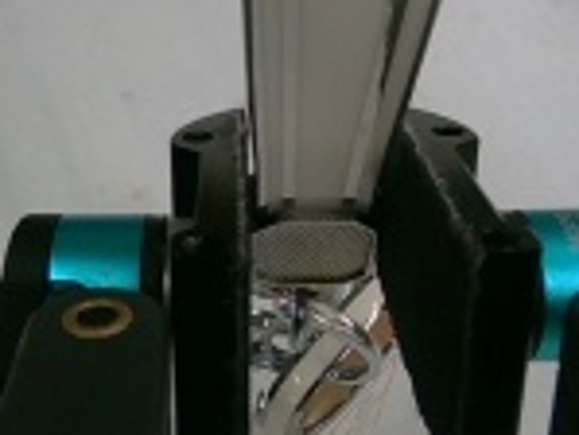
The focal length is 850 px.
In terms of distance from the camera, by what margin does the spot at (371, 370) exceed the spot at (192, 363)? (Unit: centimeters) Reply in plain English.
That's about 5.3 cm.
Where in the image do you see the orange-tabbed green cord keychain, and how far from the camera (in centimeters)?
This image doesn't seem to have an orange-tabbed green cord keychain in it.
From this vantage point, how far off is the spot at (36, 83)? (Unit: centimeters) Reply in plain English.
It's 27.6 cm away.
